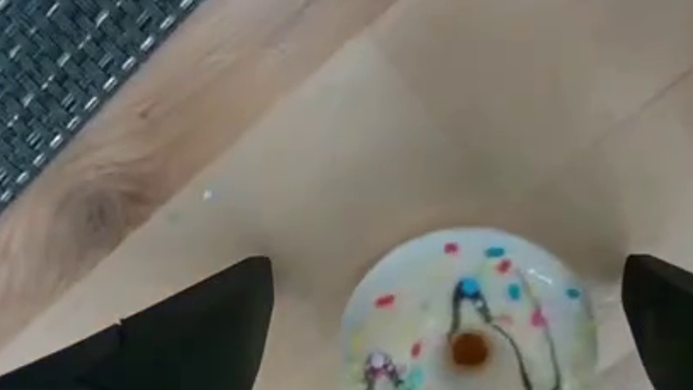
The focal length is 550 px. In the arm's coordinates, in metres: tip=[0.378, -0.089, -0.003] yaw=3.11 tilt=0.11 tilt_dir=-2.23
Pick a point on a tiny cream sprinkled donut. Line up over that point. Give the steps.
Tiny cream sprinkled donut: pixel (469, 353)
Going straight down, the gripper lands at: (453, 284)
Error right in the picture ≈ 0.001 m
Error up in the picture ≈ -0.008 m
Picture right, in the arm's axes = (cos(yaw), sin(yaw)) = (cos(3.11), sin(3.11)) = (-1.000, 0.032)
Picture up, in the arm's axes = (-sin(yaw), cos(yaw)) = (-0.032, -1.000)
Move = error right · picture right + error up · picture up = 0.001 · (-1.000, 0.032) + (-0.008) · (-0.032, -1.000) = (-0.001, 0.008) m
Goal = tip + move = (0.378, -0.089) + (-0.001, 0.008) = (0.377, -0.081) m
Distance to move = √((-0.001)² + 0.008²) = 0.008 m
Already lined up (within 0.02 m)? 0.008 < 0.02, so yes
